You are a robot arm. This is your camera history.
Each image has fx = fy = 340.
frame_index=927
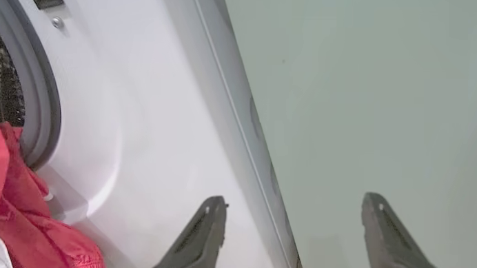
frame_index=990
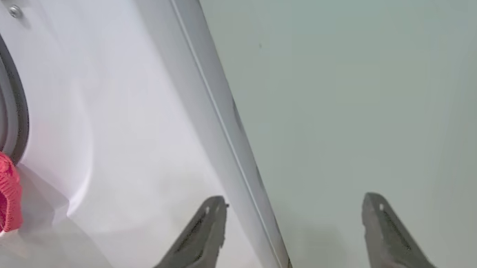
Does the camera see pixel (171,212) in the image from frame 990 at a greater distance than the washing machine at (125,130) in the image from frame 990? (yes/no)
Yes
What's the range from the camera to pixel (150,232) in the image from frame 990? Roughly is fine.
Its depth is about 400 mm.
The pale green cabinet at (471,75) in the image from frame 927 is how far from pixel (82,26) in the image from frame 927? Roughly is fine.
Around 303 mm.
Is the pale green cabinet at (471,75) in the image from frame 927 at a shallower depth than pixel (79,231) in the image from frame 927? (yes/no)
Yes
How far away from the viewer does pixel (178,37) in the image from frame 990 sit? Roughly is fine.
That's 255 mm.
